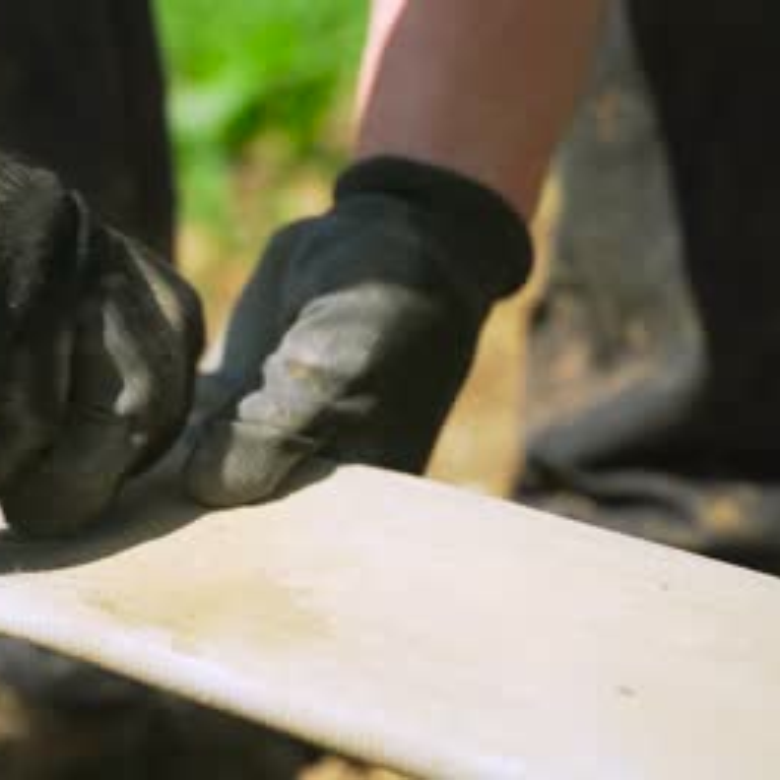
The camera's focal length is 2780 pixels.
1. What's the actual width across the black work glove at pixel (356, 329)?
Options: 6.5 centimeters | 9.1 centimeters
9.1 centimeters
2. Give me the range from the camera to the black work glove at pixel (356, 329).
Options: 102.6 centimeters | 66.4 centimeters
102.6 centimeters
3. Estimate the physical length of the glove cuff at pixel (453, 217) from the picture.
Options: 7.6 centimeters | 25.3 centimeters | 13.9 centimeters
7.6 centimeters
